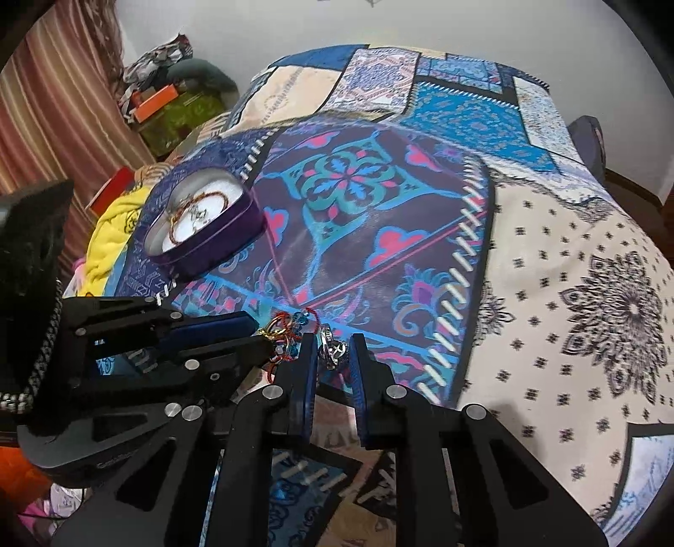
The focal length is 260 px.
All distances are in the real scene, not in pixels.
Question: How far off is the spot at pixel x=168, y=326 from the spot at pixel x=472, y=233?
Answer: About 190 mm.

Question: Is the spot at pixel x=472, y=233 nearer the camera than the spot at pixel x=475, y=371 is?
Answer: No.

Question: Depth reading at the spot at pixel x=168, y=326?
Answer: About 126 mm.

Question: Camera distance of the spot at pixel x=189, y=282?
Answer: About 184 mm.

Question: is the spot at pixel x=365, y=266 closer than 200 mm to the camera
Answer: Yes.

